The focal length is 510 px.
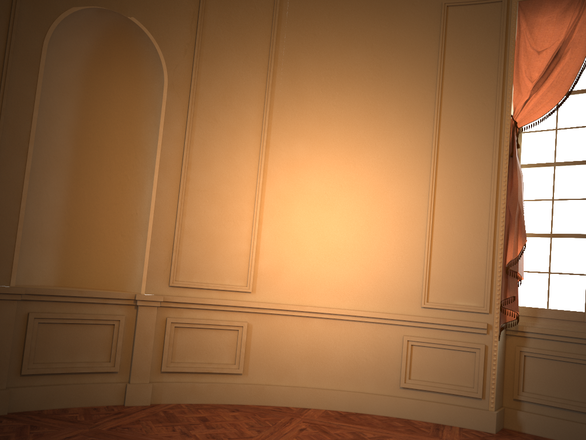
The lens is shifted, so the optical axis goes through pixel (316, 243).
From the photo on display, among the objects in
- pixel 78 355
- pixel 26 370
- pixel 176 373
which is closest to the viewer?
pixel 26 370

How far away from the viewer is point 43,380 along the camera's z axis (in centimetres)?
376

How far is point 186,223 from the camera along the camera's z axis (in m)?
4.35

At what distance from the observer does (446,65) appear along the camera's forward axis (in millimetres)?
4640

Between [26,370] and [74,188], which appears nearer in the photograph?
[26,370]

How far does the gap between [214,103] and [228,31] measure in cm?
68

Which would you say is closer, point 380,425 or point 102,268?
point 380,425

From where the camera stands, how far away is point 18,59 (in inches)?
144

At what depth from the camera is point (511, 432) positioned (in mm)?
4253

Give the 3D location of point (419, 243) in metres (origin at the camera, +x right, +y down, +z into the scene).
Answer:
(0.92, 0.00, 4.54)

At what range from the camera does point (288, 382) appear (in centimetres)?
450

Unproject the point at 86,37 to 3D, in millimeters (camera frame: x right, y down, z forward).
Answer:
(-1931, -1724, 4254)

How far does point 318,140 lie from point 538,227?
2094mm

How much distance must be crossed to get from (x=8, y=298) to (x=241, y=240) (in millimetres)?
1813

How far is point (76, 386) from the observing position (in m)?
3.87

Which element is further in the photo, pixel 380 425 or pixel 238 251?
pixel 238 251

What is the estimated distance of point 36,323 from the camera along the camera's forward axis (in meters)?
3.72

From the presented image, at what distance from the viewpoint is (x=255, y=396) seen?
4.42 meters

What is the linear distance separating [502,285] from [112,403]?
3.29m

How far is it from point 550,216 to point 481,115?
3.50 ft

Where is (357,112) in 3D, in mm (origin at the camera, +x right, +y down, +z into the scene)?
(380, -1214, 4714)

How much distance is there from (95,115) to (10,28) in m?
0.96

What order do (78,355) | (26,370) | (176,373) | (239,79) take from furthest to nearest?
(239,79) → (176,373) → (78,355) → (26,370)
